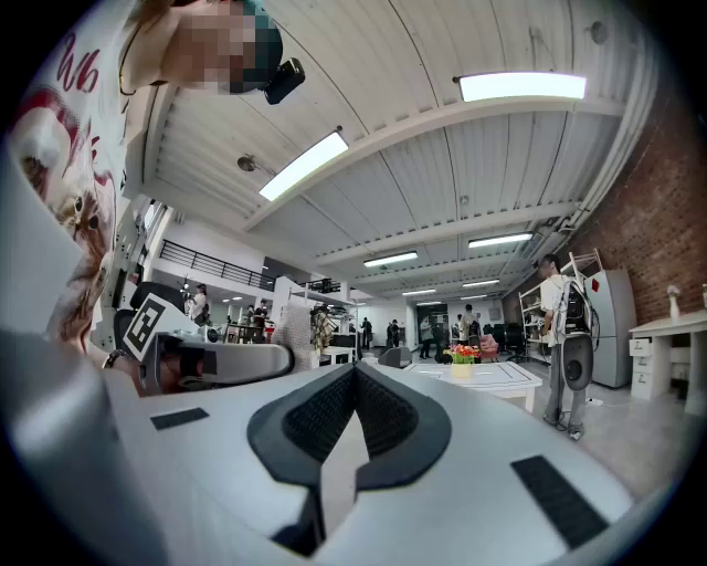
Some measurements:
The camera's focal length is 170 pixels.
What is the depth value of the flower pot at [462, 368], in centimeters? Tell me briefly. The z-distance from the camera to the flower pot at [462, 368] is 81.9 cm.
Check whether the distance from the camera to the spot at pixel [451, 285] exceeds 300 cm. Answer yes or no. yes
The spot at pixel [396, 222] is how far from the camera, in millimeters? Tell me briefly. The z-distance from the camera to the spot at pixel [396, 222] is 2930 mm.
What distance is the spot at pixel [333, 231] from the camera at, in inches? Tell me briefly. The spot at pixel [333, 231] is at a depth of 128.7 in.
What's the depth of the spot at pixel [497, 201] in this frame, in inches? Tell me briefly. The camera is separated from the spot at pixel [497, 201] by 82.3 in.
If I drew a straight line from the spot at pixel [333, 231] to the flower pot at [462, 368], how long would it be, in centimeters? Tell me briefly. Straight-line distance, the spot at pixel [333, 231] to the flower pot at [462, 368]: 308.6 cm.
